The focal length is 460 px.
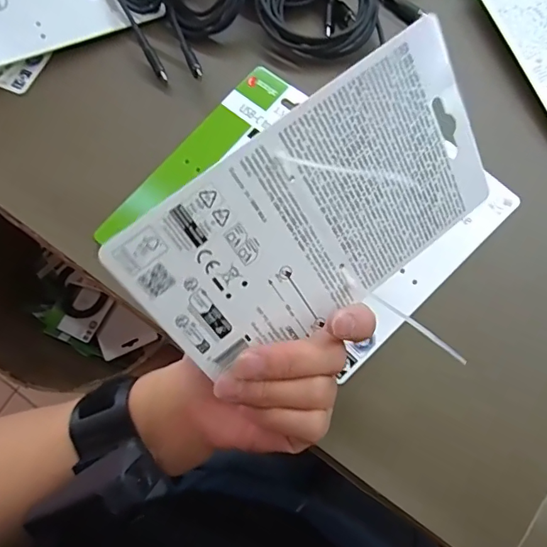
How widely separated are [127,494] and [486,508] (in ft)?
0.689

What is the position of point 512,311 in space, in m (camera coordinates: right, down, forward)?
(0.166, 0.026, 0.306)

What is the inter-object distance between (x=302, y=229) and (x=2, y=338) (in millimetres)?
877

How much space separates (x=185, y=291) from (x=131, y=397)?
8.9cm

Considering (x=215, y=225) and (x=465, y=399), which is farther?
(x=465, y=399)

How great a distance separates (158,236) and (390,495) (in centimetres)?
22.9

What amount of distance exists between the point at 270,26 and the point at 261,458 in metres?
0.365

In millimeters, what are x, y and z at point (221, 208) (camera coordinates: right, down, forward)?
(-22, -27, 201)

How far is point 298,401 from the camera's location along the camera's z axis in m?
0.212

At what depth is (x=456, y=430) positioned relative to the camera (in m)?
0.299

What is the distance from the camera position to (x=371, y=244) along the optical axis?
0.769 feet

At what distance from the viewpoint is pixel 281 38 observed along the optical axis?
365 millimetres

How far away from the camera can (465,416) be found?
0.984 feet

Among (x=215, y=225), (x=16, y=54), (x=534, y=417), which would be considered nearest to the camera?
(x=215, y=225)

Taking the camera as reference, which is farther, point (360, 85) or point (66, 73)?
point (66, 73)

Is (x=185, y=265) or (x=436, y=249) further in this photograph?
(x=436, y=249)

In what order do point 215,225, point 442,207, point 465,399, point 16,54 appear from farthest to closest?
1. point 16,54
2. point 465,399
3. point 442,207
4. point 215,225

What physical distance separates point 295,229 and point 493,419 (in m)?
0.194

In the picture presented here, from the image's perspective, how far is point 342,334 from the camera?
8.33 inches

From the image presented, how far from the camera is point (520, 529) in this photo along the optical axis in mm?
250

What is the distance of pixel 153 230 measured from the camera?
194 mm

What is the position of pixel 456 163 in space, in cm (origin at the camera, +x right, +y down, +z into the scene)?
(9.6, -5.7, 23.8)

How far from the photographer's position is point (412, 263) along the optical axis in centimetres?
30.5
